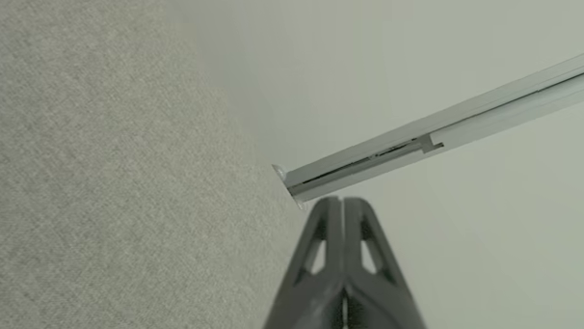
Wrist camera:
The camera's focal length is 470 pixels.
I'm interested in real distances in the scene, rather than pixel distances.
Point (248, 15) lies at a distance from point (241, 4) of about 0.018 metres.
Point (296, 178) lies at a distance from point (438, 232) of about 0.270 metres.
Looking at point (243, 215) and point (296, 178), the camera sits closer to point (243, 215).
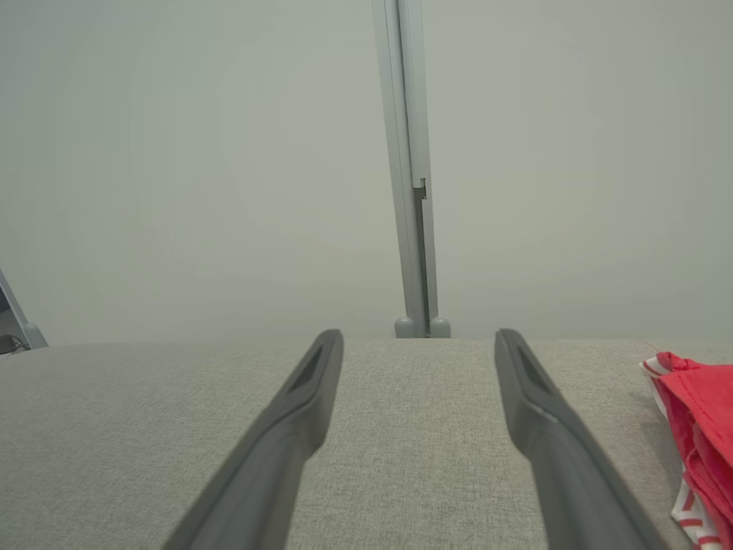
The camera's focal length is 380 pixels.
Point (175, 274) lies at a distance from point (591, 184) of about 0.811 metres.
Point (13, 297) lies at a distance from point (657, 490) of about 1.297 metres.
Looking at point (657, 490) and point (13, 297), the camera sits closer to point (657, 490).
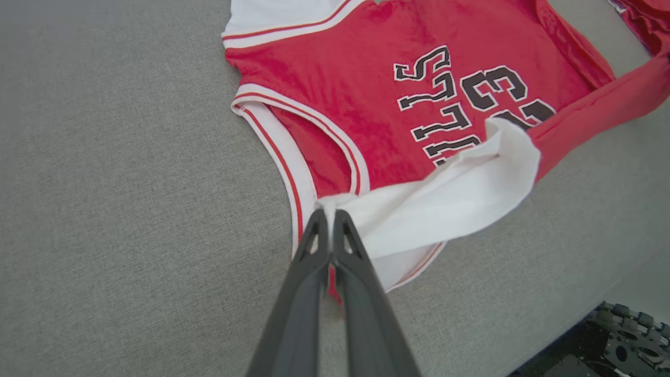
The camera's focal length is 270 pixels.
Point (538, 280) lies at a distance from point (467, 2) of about 0.303 metres.
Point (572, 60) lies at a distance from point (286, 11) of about 0.326 metres.
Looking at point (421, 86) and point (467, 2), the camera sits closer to point (421, 86).
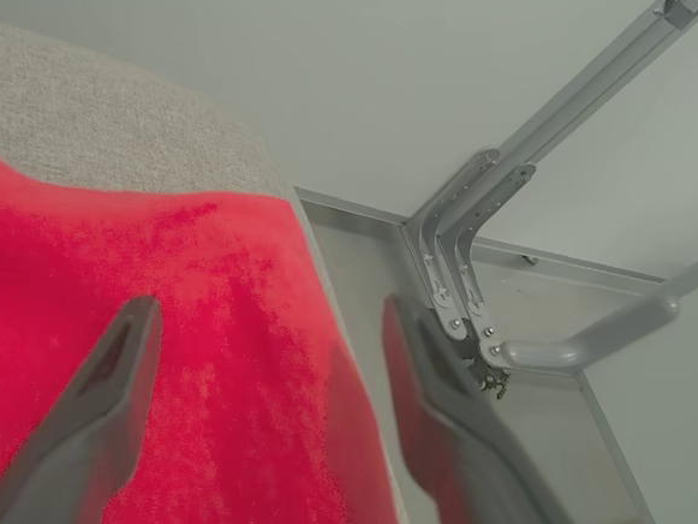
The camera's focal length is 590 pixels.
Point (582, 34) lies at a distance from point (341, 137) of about 0.303 metres.
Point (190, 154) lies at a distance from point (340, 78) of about 0.440 metres.
